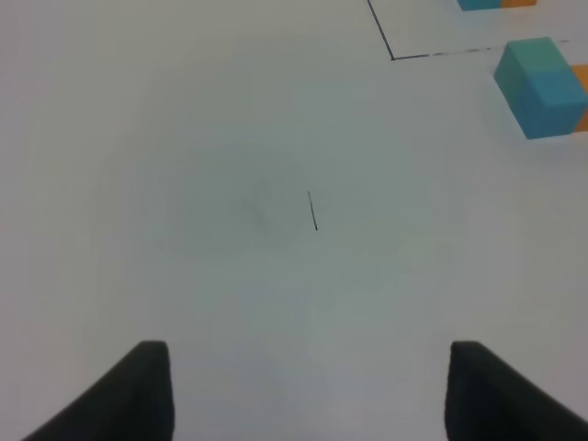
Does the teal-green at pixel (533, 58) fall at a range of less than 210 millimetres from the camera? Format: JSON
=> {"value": false}
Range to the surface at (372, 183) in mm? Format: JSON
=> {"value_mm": 419}
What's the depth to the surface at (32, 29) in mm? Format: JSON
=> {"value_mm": 506}
